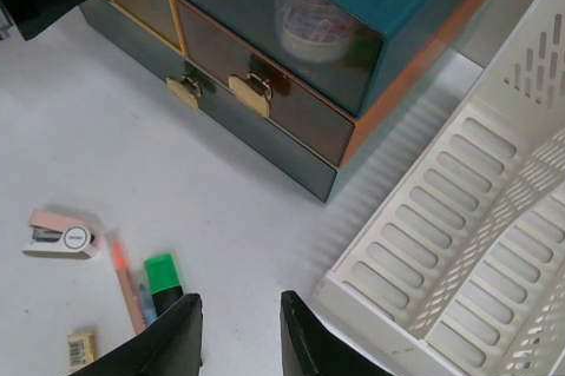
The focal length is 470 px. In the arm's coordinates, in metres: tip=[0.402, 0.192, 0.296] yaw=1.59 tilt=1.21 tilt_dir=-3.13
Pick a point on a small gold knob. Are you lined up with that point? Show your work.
Small gold knob: pixel (185, 88)
Where the gripper would land if lowered straight down: (251, 368)
Gap right in the picture ≈ -0.056 m
Gap up in the picture ≈ 0.240 m
Picture right, in the arm's axes = (cos(yaw), sin(yaw)) = (cos(1.59), sin(1.59)) = (-0.019, 1.000)
Picture up, in the arm's axes = (-sin(yaw), cos(yaw)) = (-1.000, -0.019)
Move = gap right × picture right + gap up × picture up = -0.056 × (-0.019, 1.000) + 0.240 × (-1.000, -0.019) = (-0.239, -0.061) m
Goal = tip + move = (0.402, 0.192) + (-0.239, -0.061) = (0.163, 0.131) m
Distance to move = √((-0.239)² + (-0.061)²) = 0.247 m
Lined up (within 0.02 m)? 0.247 ≥ 0.02, so no
